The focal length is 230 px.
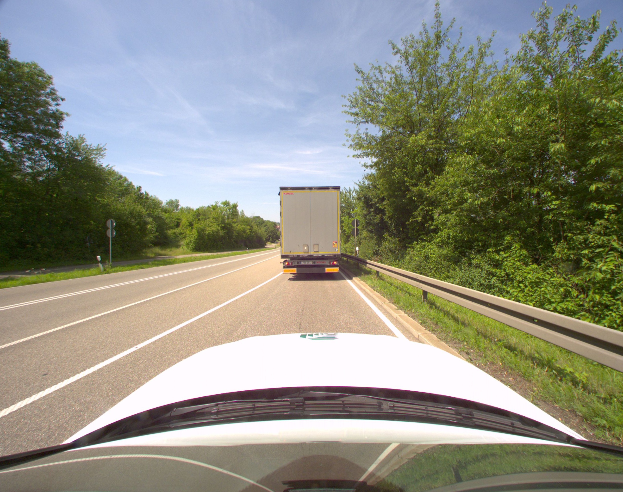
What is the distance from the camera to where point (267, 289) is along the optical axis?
26.5 feet

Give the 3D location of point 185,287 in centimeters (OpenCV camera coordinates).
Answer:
(-481, 155, 862)

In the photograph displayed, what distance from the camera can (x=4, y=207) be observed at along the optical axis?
1564 centimetres

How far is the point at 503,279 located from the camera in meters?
6.01

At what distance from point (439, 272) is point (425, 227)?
3.42 m

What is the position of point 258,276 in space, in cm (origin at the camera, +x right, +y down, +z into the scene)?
(-279, 153, 1145)

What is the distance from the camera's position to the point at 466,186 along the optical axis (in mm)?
7173

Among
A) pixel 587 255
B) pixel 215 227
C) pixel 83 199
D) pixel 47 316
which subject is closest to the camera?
pixel 587 255

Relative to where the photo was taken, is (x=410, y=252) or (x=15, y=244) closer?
(x=410, y=252)

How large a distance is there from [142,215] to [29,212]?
10028 mm

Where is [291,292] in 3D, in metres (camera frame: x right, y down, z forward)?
(-0.77, 1.52, 7.43)

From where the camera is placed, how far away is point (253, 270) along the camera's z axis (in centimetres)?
1416

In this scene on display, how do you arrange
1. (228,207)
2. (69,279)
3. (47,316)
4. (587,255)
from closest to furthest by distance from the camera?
(587,255), (47,316), (69,279), (228,207)

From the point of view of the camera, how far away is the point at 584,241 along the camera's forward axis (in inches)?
179

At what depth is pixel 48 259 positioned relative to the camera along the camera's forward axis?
705 inches

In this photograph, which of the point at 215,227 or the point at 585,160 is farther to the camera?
the point at 215,227

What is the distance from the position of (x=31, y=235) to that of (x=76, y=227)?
17.1 ft

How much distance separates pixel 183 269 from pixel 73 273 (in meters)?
5.76

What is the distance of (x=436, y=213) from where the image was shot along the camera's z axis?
957cm

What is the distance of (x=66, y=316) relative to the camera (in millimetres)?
5166

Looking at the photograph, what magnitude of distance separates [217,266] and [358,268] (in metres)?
10.6

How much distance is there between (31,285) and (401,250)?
17.9m

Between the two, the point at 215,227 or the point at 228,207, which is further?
the point at 228,207
